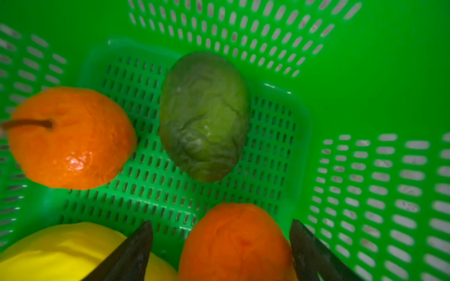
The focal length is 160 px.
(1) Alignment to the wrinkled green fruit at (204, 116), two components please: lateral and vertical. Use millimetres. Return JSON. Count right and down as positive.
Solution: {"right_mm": -7, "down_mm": -63}
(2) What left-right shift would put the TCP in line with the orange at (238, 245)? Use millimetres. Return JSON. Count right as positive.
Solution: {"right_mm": 9}
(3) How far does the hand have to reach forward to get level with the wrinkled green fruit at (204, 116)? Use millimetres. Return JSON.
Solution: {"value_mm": 10}
